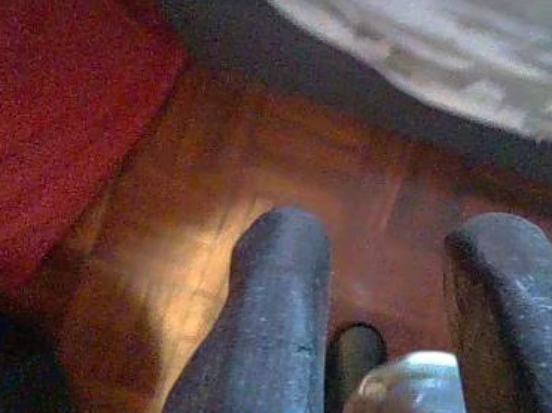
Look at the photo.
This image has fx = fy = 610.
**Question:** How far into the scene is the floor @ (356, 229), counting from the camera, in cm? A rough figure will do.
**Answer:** 67 cm

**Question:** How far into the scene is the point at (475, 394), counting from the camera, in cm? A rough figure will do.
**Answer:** 8 cm

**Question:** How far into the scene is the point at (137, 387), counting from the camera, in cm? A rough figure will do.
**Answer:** 68 cm

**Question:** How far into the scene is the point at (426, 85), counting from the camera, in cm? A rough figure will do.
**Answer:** 42 cm

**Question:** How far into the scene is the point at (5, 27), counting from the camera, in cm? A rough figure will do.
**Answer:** 41 cm

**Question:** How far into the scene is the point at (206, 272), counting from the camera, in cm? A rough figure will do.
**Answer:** 68 cm

